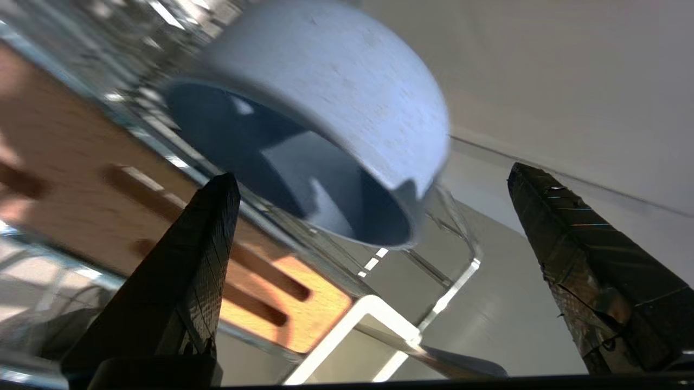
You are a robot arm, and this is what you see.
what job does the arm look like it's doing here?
loading or unloading a wire rack
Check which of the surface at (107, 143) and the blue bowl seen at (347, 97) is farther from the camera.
surface at (107, 143)
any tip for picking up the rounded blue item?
grip the rim gently, lift clear of the wires
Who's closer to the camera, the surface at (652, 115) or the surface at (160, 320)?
surface at (160, 320)
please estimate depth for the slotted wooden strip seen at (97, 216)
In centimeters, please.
11.5
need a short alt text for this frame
Gripper approaching bowl on wire rack
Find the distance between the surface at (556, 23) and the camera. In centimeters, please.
17.1
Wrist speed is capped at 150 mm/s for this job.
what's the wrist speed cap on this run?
150 mm/s
